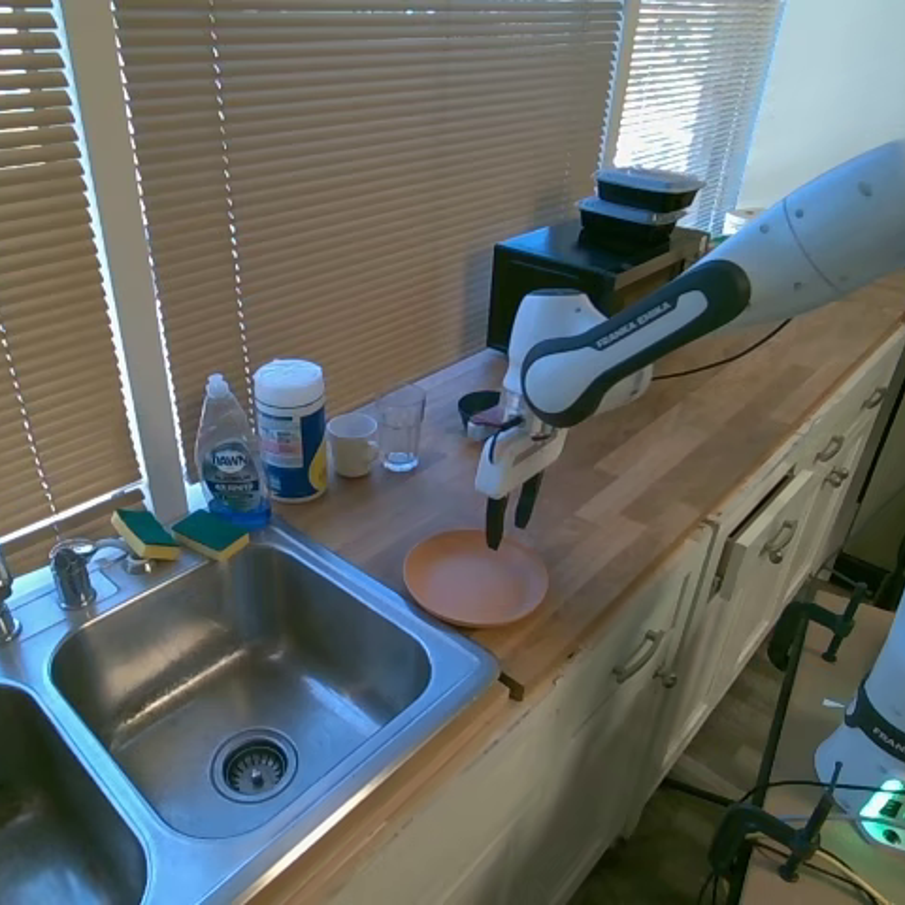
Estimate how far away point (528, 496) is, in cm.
108.3
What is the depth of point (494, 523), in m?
1.018
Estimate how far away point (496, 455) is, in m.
0.939
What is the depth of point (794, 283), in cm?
69.4
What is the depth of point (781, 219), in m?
0.695
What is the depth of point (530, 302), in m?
0.922
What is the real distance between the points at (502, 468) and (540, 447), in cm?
10.6
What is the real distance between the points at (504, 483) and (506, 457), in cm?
3.9
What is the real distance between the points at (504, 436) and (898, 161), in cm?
46.9
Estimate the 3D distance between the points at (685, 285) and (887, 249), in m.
0.159
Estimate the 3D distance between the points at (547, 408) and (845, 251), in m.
0.303
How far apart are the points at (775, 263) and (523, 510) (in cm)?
49.6
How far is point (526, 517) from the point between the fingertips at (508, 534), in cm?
4.3
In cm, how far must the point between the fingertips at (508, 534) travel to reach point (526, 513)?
4.5
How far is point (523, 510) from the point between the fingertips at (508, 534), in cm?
4.7
